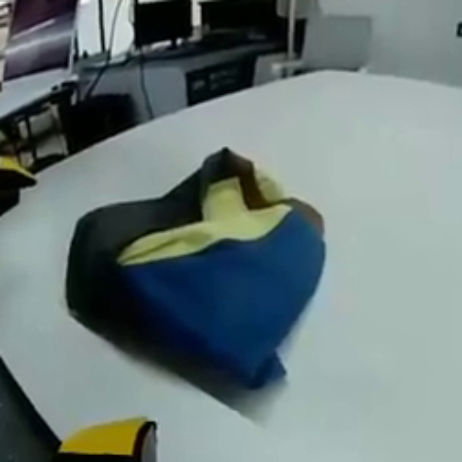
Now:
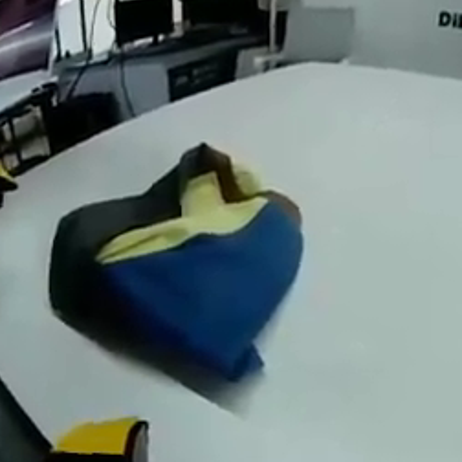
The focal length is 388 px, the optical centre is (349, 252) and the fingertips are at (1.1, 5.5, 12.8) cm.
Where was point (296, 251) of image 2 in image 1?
[318, 259]
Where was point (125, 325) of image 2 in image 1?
[143, 328]
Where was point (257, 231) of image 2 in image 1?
[280, 239]
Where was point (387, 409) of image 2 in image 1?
[407, 420]
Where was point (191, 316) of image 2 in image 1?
[211, 321]
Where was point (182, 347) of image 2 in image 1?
[201, 352]
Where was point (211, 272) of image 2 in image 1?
[231, 277]
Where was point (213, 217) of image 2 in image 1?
[236, 223]
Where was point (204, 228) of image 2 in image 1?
[227, 233]
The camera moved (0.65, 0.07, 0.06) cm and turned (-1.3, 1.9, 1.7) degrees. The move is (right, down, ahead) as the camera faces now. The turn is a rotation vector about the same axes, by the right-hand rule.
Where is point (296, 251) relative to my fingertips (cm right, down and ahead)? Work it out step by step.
In image 1: (318, 259)
Lens distortion: small
With the camera's turn undone = (318, 259) rotated by (1.3, -1.9, -1.7) degrees = (305, 251)
Shift in x = 305 - 296 = 9 px, too small to triangulate
Depth ≈ 29.6 cm
Right of the camera = (x - centre x) × depth / focal length = (296 - 349) × 29.6 / 388 = -4.0 cm
Down from the camera = (y - centre y) × depth / focal length = (251 - 252) × 29.6 / 388 = -0.1 cm
Offset = (right, down, depth) - fingertips = (-4.0, -0.1, 29.6) - (1.1, 5.5, 12.8) = (-5.1, -5.6, 16.8) cm
Would closing now pinch that exact spot? no
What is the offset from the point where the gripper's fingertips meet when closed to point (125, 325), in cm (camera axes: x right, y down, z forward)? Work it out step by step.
In image 1: (143, 328)
Lens distortion: too large to triangulate
Depth ≈ 21.3 cm
Right of the camera ≈ -14.2 cm
Down from the camera ≈ 4.6 cm
Offset = (right, down, depth) - fingertips = (-14.2, 4.6, 21.3) - (1.1, 5.5, 12.8) = (-15.3, -0.9, 8.5) cm
Would closing now pinch that exact spot? no
